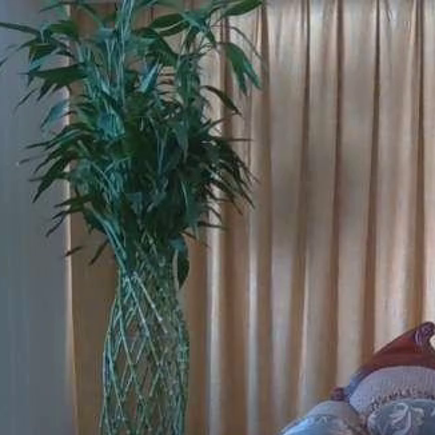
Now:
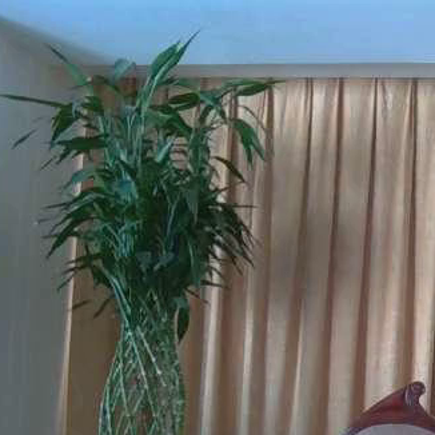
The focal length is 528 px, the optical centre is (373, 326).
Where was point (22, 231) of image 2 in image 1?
[9, 175]
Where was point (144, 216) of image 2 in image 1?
[132, 153]
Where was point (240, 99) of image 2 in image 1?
[231, 20]
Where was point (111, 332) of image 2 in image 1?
[112, 277]
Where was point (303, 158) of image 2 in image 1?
[302, 86]
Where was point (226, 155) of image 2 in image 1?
[218, 85]
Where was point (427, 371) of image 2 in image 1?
out of view
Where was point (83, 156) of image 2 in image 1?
[65, 89]
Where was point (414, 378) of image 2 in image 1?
[425, 318]
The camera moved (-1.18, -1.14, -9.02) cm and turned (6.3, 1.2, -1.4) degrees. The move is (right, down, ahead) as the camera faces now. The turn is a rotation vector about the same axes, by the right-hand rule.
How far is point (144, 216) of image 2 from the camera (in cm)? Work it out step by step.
In image 1: (132, 153)
Lens distortion: small
With the camera's turn undone = (132, 153) rotated by (-6.3, -1.2, 1.4) degrees = (129, 208)
Shift in x = 129 − 144 = -15 px
Pixels from centre = 129 − 373 = -244 px
Depth = (focal length × move right − pixels from centre × move ahead) / shift = (528 × (-1.18) − (-244) × (-9.02)) / (-15) = (-623.04 − 2200.88) / (-15) = -2823.92 / (-15) = 188.3 cm
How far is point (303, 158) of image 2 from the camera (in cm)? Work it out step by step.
In image 1: (302, 86)
Lens distortion: small
With the camera's turn undone = (302, 86) rotated by (-6.3, -1.2, 1.4) degrees = (299, 151)
Shift in y = 151 − 158 = -7 px, too small to triangulate
Depth ≈ 263.6 cm
